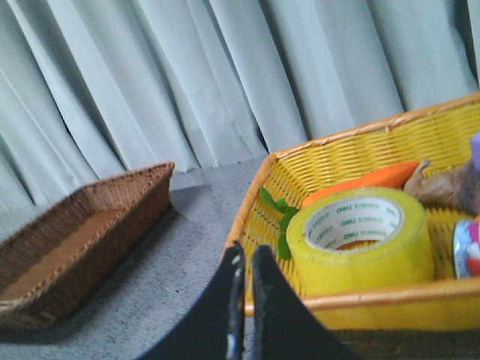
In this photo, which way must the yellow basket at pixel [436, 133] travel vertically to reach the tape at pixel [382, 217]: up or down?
down
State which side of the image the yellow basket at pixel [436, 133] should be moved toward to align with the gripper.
left
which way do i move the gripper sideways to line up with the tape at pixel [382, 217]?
right
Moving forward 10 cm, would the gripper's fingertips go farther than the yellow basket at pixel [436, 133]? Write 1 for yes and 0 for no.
0
